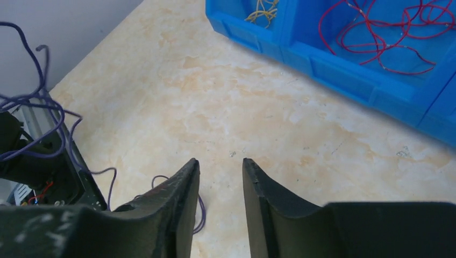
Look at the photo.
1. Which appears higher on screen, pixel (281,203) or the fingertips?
the fingertips
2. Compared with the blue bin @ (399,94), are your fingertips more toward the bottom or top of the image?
bottom
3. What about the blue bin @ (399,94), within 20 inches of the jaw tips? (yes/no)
yes
